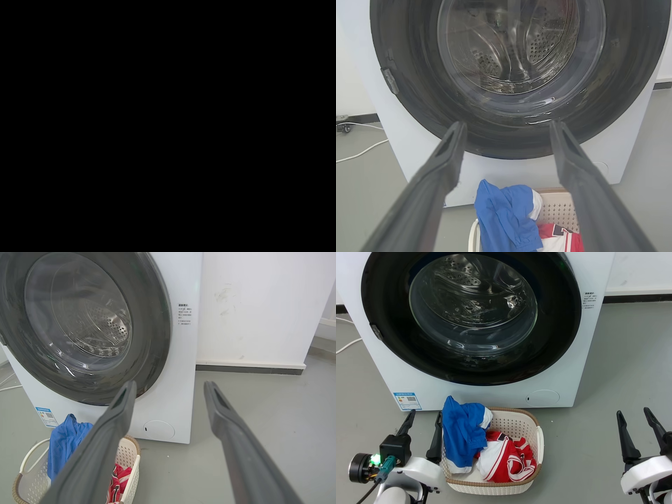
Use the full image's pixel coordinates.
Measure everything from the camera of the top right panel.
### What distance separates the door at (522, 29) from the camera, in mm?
411

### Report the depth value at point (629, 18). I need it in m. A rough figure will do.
0.34

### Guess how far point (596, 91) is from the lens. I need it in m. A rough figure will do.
0.42

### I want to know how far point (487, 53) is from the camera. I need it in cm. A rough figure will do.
43

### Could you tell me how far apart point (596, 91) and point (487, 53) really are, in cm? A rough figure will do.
23

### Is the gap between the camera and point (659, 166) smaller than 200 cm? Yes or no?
yes

